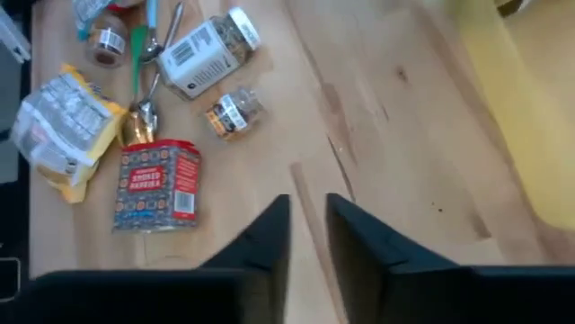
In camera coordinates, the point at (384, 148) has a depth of 10.1 inches.
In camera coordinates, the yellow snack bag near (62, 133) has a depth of 12.3 inches.
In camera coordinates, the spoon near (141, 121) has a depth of 12.7 inches.
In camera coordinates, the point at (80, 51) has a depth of 15.9 inches.
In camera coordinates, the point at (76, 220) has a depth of 12.9 inches.
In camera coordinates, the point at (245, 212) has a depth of 10.9 inches.
